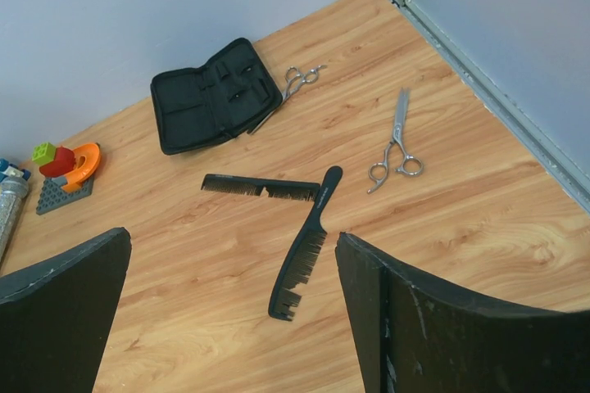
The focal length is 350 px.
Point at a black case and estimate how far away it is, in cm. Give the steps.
Pixel: (214, 98)
Edges: (157, 123), (268, 73)
Span in pixels = √((268 - 157)² + (123 - 73)²) = 122 px
Physical span ≈ 20.5 cm
Depth = focal length × physical span / span in pixels = 350 × 20.5 / 122 = 58.8 cm
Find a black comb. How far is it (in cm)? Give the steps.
Pixel: (301, 258)
Edges: (276, 318), (338, 167)
Span in pixels = √((338 - 276)² + (318 - 167)²) = 163 px
Physical span ≈ 20.2 cm
Depth = focal length × physical span / span in pixels = 350 × 20.2 / 163 = 43.4 cm
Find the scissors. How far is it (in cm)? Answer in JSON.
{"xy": [401, 106], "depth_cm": 46.3}
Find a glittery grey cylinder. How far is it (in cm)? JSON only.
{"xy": [13, 186], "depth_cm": 69.6}
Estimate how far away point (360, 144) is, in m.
0.461
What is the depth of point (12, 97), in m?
0.690
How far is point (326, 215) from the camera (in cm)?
42.8
